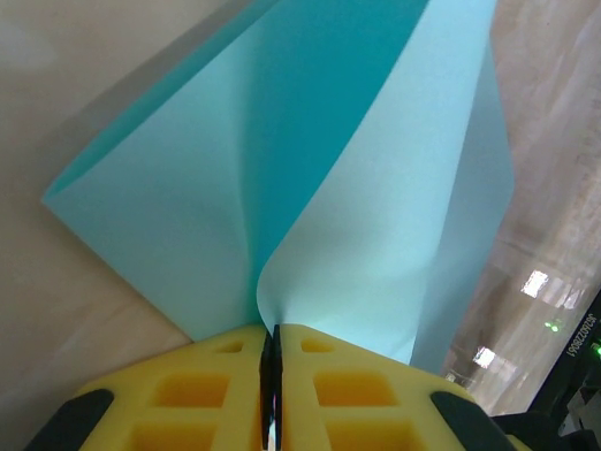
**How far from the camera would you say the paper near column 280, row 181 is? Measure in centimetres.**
The paper near column 280, row 181 has a depth from the camera of 8.1 cm.

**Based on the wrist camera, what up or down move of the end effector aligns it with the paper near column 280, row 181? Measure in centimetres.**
In the gripper's frame, the paper near column 280, row 181 sits relative to its pointing line, up or down, at 3.6 cm up.

